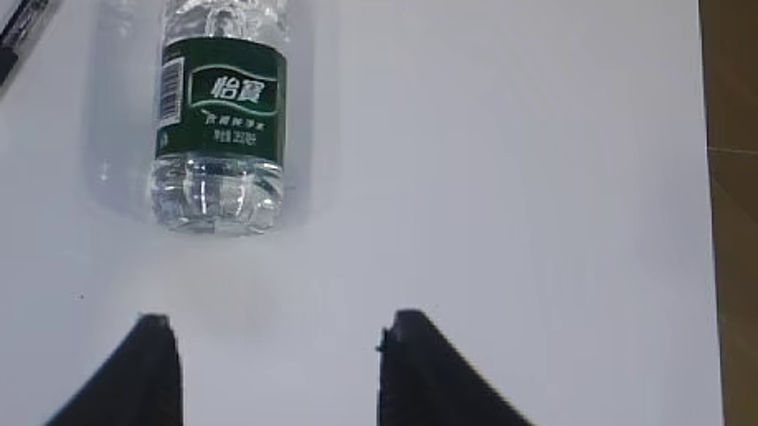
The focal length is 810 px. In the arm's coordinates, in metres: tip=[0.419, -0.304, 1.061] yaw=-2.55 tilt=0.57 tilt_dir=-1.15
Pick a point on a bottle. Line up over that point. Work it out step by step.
Bottle: at (222, 81)
Spot straight below the gripper: (205, 294)
Error right in the image ≈ 0.005 m
Error up in the image ≈ 0.093 m
Image right, in the arm's axes = (cos(yaw), sin(yaw)) = (cos(-2.55), sin(-2.55)) = (-0.830, -0.558)
Image up, in the arm's axes = (-sin(yaw), cos(yaw)) = (0.558, -0.830)
Move = error right × image right + error up × image up = 0.005 × (-0.830, -0.558) + 0.093 × (0.558, -0.830) = (0.048, -0.080) m
New position = tip + move = (0.419, -0.304) + (0.048, -0.080) = (0.467, -0.384) m
Distance to move = √(0.048² + (-0.080)²) = 0.093 m
Lined up to begin with (within 0.02 m)? 0.093 ≥ 0.02, so no
